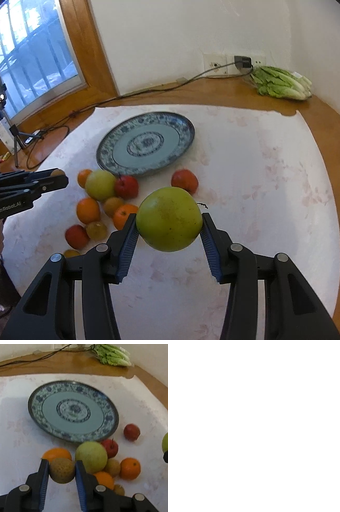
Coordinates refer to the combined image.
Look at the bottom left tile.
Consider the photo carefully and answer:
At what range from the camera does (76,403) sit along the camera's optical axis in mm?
268

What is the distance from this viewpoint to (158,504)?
0.558 ft

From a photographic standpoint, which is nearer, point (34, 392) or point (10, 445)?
point (10, 445)

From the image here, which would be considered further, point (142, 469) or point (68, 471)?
point (142, 469)

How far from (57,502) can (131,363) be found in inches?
23.97

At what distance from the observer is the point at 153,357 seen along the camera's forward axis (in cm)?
57.5

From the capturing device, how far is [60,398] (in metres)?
0.264

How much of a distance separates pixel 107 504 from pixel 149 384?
1.902 feet

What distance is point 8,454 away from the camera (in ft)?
0.529

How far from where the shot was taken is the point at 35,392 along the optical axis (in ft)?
0.786

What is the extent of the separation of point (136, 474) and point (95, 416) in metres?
0.134

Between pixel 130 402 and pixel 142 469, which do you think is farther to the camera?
pixel 130 402

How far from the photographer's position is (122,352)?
1.744 feet

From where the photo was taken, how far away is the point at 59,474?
0.344ft

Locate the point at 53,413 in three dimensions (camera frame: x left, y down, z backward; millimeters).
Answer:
(55, -26, -231)

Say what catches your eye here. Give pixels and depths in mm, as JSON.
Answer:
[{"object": "brown fruit", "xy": [62, 470], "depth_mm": 106}]

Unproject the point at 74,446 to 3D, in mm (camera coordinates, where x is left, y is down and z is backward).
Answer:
(14, 29, -204)

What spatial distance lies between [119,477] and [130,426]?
0.311 feet
